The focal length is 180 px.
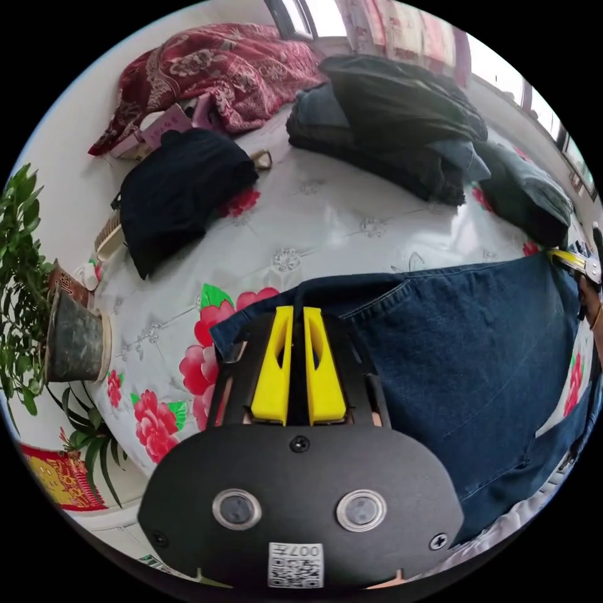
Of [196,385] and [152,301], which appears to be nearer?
[196,385]

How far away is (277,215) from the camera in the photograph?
8.25 inches

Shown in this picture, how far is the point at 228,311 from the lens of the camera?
0.183m

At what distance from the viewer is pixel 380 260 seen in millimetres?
172

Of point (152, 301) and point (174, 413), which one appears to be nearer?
point (174, 413)

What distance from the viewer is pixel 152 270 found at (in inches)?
8.82

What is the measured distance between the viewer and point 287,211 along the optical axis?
8.24 inches

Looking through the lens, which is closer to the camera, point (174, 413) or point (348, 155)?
point (174, 413)

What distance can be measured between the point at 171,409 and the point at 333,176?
0.392 m

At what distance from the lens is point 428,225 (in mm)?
176

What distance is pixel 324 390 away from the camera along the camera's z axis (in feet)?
0.225

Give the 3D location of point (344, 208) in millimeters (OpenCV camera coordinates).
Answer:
(51, -122, 198)

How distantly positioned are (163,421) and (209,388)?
10.9 centimetres

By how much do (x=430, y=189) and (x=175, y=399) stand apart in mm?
417

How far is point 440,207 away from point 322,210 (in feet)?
0.559

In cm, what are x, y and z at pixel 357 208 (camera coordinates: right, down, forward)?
(6.7, -12.1, 19.6)

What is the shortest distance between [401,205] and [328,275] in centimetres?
14.5

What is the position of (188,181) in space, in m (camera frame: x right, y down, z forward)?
(-0.160, -0.173, 0.179)

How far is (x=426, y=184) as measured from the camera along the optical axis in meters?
0.161

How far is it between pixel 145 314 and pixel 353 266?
30.5 centimetres

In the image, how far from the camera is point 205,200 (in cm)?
18.9
